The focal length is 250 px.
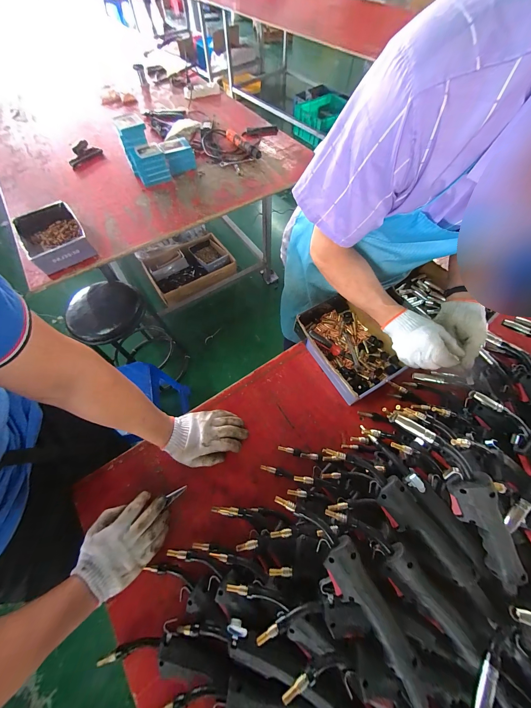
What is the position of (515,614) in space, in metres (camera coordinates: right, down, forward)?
(0.323, 0.337, 0.318)

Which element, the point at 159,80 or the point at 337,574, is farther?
the point at 159,80

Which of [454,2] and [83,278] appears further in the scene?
[83,278]

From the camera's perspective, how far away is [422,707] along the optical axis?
1.007ft

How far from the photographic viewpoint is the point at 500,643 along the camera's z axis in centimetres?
34.2

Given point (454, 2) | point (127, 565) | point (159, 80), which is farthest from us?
point (159, 80)

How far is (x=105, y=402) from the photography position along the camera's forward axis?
0.386 meters

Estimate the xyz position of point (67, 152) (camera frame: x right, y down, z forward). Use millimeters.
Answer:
(-926, -940, 1149)

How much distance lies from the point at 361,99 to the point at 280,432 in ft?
1.829

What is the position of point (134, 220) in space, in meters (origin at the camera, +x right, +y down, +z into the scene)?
(-0.497, -0.505, 0.930)

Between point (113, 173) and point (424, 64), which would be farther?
point (113, 173)

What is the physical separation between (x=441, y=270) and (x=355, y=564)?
30.38 inches

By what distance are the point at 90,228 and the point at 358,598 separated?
127.1 cm

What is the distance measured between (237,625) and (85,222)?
1.251 m

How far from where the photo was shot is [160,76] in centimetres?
156.1

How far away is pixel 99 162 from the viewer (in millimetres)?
1090

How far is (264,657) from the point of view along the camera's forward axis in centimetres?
35.7

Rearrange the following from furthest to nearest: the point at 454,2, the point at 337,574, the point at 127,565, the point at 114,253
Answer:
the point at 114,253 → the point at 127,565 → the point at 337,574 → the point at 454,2

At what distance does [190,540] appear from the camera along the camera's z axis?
479 millimetres

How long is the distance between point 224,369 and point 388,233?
125.5 cm

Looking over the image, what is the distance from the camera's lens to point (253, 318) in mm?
1692

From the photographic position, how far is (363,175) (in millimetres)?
323

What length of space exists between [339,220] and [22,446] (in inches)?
26.37
